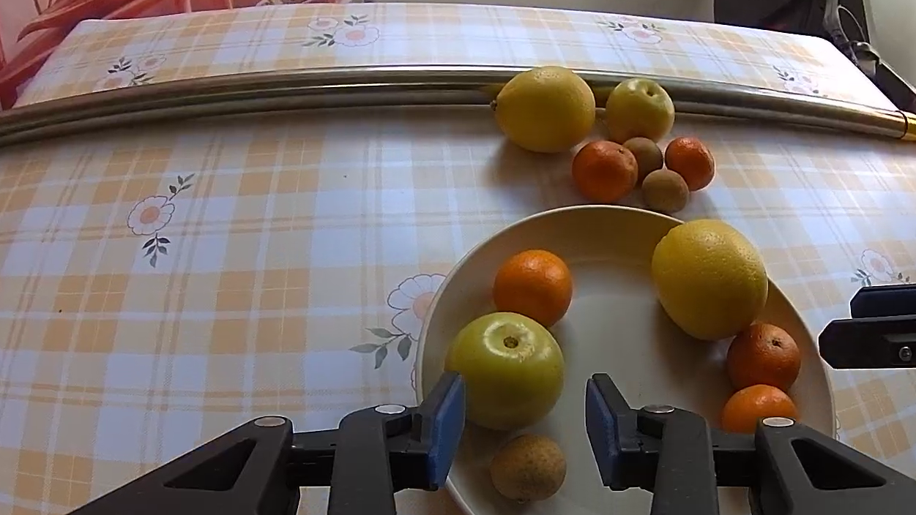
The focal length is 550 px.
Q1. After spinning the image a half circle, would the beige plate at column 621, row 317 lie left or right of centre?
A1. Left

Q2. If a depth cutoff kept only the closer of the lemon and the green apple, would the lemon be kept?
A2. No

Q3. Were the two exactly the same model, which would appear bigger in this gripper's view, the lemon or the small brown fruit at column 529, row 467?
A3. The small brown fruit

